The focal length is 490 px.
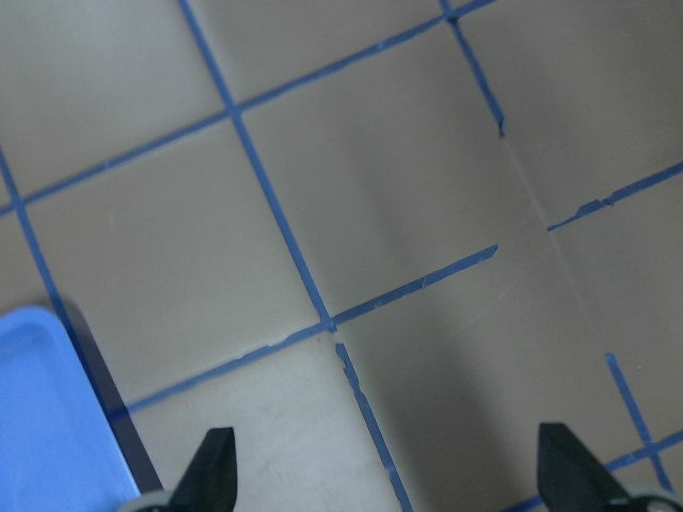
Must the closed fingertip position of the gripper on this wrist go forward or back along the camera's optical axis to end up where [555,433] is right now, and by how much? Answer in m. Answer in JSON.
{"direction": "back", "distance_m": 0.025}

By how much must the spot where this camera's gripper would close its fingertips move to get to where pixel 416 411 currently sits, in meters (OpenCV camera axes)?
(0.057, 0.095, 0.325)

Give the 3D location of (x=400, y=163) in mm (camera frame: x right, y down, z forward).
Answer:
(55, -92, 498)

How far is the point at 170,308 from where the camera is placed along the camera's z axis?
1.619ft

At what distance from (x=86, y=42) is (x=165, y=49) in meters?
0.083

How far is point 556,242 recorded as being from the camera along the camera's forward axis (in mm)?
492

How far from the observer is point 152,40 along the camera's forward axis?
50.7 centimetres

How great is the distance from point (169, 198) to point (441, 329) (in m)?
0.303

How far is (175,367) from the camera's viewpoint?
1.610ft

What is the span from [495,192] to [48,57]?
1.571ft

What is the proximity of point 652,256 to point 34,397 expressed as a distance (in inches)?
24.85

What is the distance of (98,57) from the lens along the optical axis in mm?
506

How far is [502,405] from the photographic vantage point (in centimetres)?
48.5

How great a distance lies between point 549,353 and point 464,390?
0.299 feet

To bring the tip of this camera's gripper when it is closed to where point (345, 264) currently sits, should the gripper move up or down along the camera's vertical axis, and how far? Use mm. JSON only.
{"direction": "up", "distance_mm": 50}

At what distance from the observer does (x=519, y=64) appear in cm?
50.1

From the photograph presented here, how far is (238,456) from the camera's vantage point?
486mm

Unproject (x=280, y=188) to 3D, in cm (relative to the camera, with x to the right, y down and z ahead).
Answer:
(-6.7, -6.7, 49.8)

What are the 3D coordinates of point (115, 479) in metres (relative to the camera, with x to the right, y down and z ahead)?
(-0.226, 0.221, 0.483)

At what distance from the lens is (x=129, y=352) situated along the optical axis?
1.614 feet

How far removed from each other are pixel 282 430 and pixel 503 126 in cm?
37.5

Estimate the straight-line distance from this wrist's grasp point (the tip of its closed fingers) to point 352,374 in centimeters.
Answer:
33.3
